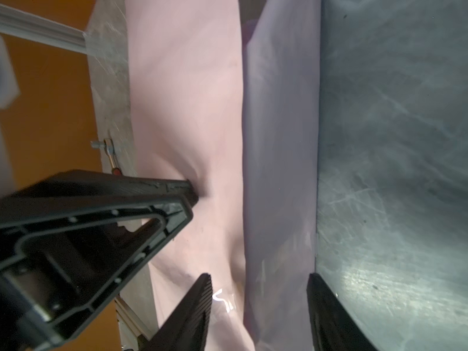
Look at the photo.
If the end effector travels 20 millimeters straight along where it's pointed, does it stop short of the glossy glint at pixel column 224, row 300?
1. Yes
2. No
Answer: 2. No
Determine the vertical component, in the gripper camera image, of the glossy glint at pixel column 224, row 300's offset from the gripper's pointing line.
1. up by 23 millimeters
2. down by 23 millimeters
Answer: 2. down by 23 millimeters
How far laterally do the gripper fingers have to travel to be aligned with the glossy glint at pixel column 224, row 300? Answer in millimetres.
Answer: Left by 18 millimeters
